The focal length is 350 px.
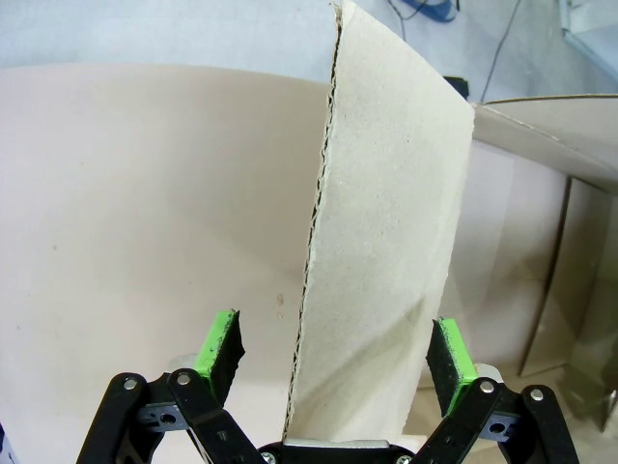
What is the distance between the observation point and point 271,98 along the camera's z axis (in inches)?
9.60

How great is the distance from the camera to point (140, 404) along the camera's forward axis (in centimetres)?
8.8

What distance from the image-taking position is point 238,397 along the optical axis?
11.54 inches

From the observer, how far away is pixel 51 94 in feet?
0.674

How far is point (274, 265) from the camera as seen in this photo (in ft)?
0.895

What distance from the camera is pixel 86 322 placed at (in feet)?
0.821

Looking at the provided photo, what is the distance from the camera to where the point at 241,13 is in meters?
0.967

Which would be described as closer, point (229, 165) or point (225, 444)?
point (225, 444)

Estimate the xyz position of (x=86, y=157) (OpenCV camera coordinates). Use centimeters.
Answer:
(-17.0, -6.1, 22.4)

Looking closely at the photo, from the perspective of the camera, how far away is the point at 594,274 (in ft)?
1.188

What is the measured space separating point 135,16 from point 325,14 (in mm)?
642

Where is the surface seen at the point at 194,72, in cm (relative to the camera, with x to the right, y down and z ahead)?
(-8.4, -12.1, 22.8)

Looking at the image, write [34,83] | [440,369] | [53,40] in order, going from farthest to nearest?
[53,40], [34,83], [440,369]

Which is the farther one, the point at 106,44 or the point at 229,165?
the point at 106,44

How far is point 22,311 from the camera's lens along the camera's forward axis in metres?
0.235

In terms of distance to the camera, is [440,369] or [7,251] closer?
[440,369]

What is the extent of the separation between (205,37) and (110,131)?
0.944 metres

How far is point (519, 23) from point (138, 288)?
1727mm

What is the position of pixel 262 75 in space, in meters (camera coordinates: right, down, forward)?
(-0.035, -0.119, 0.239)

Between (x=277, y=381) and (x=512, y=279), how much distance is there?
258mm

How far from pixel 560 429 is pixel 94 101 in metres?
0.317

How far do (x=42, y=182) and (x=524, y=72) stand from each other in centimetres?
166.0

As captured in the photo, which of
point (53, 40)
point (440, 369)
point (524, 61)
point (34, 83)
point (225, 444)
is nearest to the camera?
point (225, 444)
